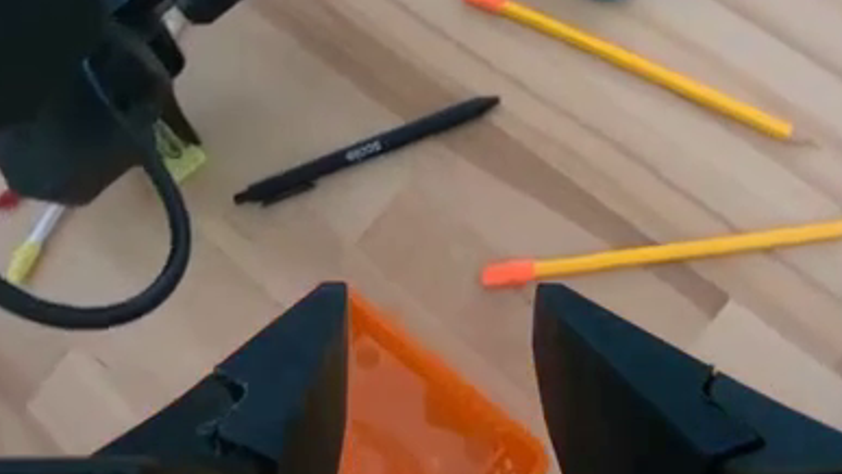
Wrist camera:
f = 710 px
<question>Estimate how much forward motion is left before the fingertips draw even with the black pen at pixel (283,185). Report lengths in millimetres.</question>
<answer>~248 millimetres</answer>
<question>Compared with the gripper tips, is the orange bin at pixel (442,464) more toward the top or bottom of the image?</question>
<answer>bottom</answer>
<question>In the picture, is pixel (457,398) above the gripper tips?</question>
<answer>no</answer>
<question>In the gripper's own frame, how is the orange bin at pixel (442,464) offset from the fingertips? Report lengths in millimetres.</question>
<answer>right: 18 millimetres; down: 177 millimetres; forward: 164 millimetres</answer>
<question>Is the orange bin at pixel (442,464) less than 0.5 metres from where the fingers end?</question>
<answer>yes</answer>
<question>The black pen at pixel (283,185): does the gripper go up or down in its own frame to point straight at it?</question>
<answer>down</answer>
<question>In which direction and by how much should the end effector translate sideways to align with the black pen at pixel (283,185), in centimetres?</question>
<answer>left: 6.1 centimetres</answer>
